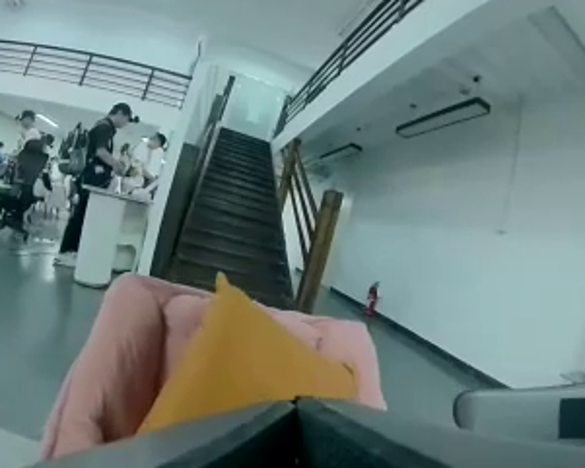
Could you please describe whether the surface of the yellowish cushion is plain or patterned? The cushion looks plain, with no obvious pattern on it.
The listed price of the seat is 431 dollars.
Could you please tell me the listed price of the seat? The listed price of the seat is 431 dollars.
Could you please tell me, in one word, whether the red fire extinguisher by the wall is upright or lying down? Upright
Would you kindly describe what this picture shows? A pink armchair with a mustard-coloured cushion sits in front of a dark staircase in a white-walled indoor space, with several people gathered near a white counter on the left.
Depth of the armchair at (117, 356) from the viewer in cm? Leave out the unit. 46
